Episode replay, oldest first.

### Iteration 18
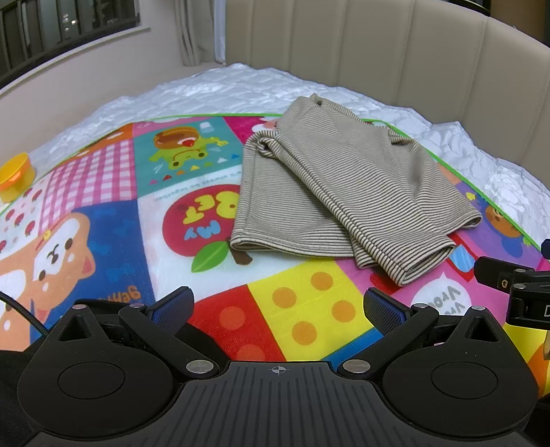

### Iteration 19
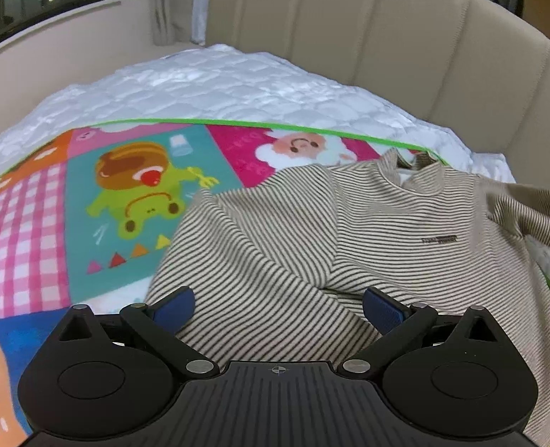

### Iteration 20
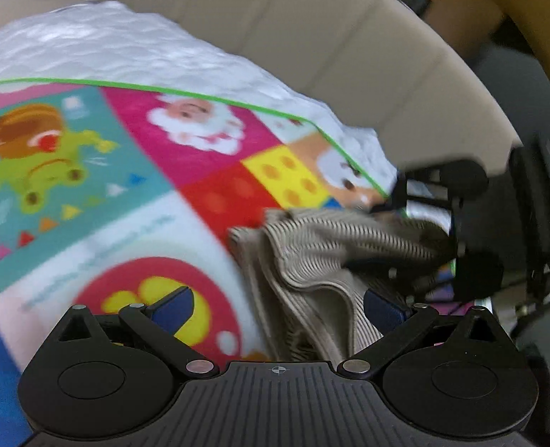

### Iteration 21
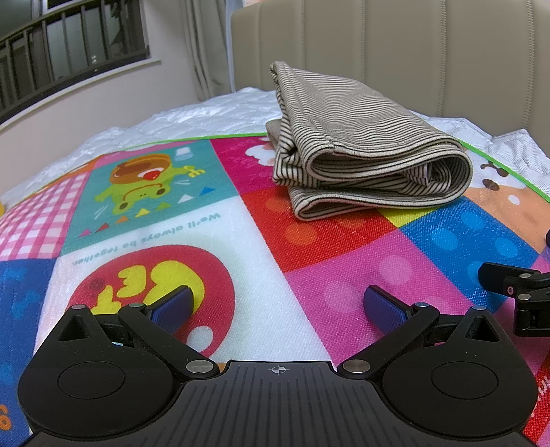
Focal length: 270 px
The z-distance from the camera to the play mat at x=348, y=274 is 15.8 centimetres.
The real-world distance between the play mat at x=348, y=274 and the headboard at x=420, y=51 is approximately 49.4 centimetres.
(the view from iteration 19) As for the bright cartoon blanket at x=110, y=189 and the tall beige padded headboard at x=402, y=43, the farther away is the tall beige padded headboard.
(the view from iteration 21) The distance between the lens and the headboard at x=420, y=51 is 38.0 centimetres.
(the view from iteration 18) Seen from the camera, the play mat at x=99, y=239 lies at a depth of 26.9 centimetres.
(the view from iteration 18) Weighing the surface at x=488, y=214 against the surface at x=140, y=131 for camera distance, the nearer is the surface at x=488, y=214.
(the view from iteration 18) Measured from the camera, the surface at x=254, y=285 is 24.7 centimetres away.
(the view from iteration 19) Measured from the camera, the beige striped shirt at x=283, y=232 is 19.0 centimetres away.
